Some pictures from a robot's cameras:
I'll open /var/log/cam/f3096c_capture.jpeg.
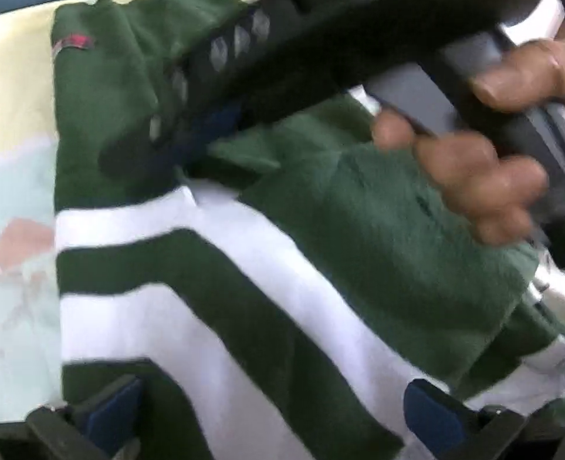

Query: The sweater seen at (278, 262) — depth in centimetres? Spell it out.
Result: Nineteen centimetres.
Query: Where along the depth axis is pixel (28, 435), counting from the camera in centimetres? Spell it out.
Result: Eight centimetres.
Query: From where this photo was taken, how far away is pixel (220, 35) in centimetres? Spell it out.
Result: Thirteen centimetres.
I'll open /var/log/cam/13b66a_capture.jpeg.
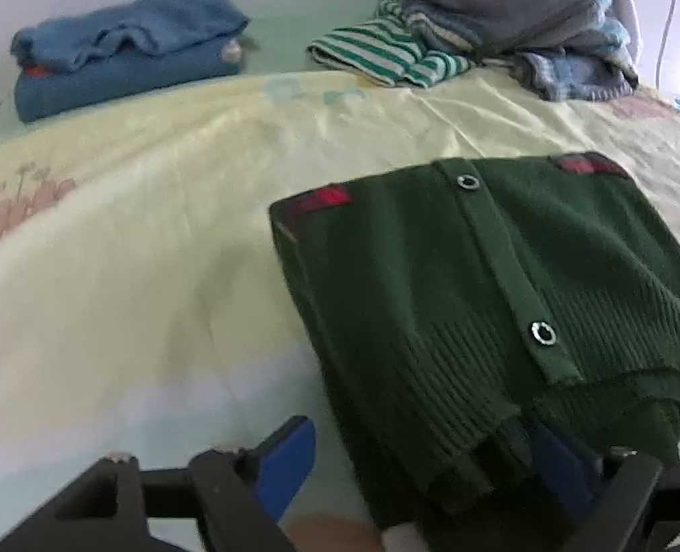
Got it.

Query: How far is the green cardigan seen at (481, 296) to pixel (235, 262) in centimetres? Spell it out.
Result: Thirteen centimetres.
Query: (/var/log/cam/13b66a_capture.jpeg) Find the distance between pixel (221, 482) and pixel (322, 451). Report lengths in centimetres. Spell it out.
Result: Eleven centimetres.
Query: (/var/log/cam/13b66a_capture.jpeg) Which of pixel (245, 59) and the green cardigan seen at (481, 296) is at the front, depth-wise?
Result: The green cardigan seen at (481, 296).
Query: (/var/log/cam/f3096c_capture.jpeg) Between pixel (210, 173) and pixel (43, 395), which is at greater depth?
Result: Pixel (210, 173).
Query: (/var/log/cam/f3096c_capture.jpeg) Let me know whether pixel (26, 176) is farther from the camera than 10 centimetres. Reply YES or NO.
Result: YES.
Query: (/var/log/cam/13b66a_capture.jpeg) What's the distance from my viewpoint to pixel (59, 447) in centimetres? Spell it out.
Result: Nineteen centimetres.
